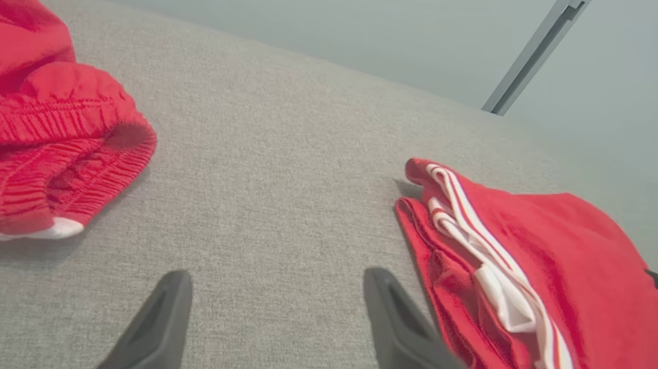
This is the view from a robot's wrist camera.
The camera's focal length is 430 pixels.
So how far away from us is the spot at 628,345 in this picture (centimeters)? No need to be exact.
The camera is 23 centimeters from the spot at 628,345.
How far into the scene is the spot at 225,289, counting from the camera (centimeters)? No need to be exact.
Close to 18 centimeters.
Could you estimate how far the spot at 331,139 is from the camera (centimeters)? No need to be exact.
The spot at 331,139 sits about 32 centimeters away.
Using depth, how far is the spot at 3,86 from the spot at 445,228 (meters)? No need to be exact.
Best guess: 0.23 meters.
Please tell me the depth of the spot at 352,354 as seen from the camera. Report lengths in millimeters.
187 millimeters, roughly.
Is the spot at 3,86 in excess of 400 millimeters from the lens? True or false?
false
